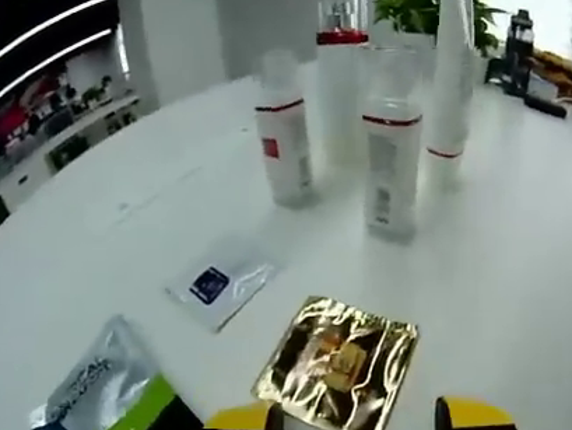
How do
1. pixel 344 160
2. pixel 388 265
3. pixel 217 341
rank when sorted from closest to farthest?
pixel 217 341 < pixel 388 265 < pixel 344 160

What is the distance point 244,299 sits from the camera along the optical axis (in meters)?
0.17

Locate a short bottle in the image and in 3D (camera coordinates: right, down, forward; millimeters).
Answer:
(284, 130), at (-3, -58, 202)

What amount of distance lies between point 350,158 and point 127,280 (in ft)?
0.73

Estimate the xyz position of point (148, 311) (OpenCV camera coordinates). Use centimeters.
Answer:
(-9.3, 5.7, 17.3)

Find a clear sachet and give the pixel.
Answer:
(221, 287)

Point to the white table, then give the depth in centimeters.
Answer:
(548, 278), 13.3 centimeters

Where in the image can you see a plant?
[430, 0]

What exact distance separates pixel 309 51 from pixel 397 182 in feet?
8.93

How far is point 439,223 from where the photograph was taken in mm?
193

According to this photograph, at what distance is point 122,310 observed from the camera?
178 mm

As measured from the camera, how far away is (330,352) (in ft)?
0.43

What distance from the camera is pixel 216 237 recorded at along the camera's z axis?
22.2cm

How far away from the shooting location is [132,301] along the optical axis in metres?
0.18

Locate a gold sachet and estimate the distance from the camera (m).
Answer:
[337, 364], 0.124 m

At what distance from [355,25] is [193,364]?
0.878 ft

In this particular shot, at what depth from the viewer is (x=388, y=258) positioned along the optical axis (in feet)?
0.57

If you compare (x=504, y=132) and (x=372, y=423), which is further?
(x=504, y=132)

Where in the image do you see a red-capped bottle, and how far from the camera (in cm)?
[341, 88], 24.3 cm

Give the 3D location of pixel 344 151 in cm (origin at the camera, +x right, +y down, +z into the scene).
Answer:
(5.4, -6.1, 27.8)

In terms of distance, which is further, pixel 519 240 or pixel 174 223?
pixel 174 223

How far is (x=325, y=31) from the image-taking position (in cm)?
22.0

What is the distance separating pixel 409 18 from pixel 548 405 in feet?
2.92
